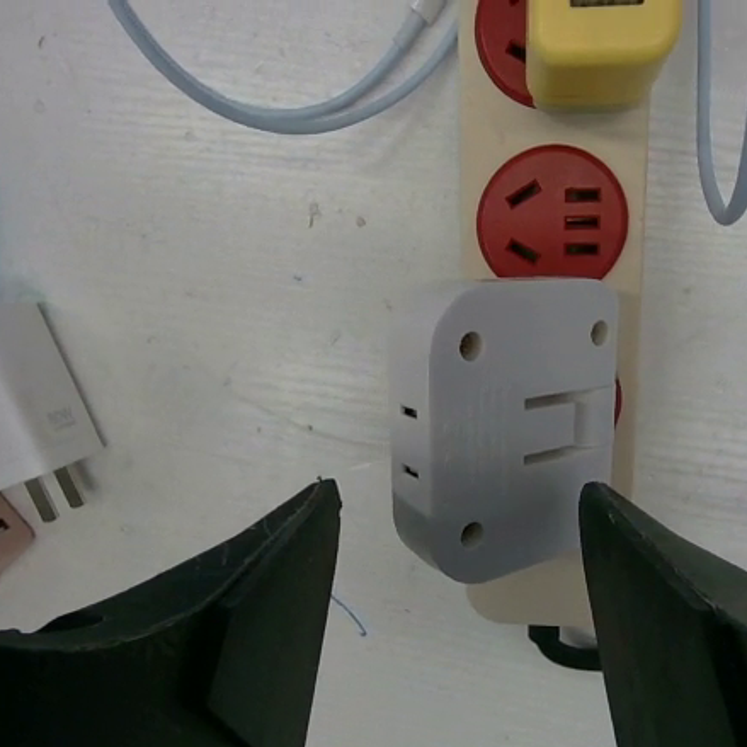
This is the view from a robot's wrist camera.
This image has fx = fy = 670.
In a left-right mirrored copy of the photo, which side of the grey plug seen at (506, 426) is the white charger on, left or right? right
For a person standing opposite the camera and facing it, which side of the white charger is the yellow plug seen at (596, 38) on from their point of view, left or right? left
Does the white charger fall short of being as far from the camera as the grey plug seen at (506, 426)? no
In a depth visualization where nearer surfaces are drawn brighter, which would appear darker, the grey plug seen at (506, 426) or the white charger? the white charger
